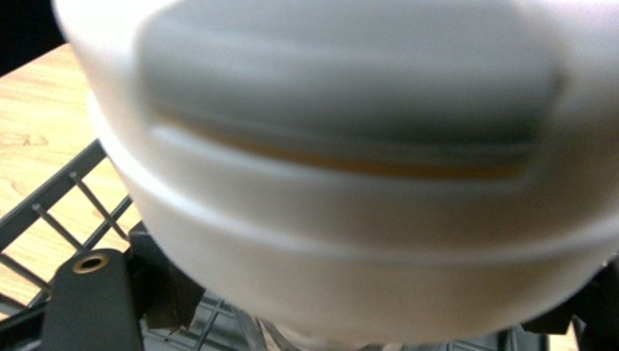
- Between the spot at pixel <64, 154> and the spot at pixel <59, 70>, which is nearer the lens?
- The spot at pixel <64, 154> is in front.
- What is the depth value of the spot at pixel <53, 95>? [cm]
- The spot at pixel <53, 95> sits about 36.8 cm away.
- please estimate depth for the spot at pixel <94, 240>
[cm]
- 16.5 cm or so.
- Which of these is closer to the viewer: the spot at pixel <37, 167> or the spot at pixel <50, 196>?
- Closer: the spot at pixel <50, 196>
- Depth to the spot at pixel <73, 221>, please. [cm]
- 24.5 cm from the camera.
